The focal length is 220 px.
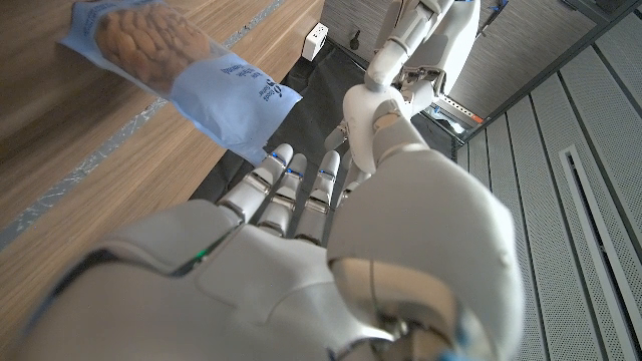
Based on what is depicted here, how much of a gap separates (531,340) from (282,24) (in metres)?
1.723

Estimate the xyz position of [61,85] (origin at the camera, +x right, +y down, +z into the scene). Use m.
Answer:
(-0.232, -0.083, 0.196)

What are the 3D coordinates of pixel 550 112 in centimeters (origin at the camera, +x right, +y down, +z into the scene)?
(166.3, -51.5, 164.4)

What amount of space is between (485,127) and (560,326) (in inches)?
67.67

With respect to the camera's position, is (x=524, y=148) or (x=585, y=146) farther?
(x=524, y=148)

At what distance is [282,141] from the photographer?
70.3 centimetres

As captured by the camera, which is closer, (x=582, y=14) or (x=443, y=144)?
(x=443, y=144)

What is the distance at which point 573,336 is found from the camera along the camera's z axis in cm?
102.3

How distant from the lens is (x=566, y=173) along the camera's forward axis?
1.350m

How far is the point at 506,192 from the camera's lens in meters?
1.687

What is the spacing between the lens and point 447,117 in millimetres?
2332

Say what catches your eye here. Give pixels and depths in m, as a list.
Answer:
- bag (172, 60): 0.199 m

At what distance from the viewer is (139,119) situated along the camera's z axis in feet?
0.949

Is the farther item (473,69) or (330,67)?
(473,69)

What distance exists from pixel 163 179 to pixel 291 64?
598 millimetres

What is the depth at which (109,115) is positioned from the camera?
0.816ft

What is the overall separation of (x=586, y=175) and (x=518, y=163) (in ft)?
1.509

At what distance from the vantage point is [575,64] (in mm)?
1649
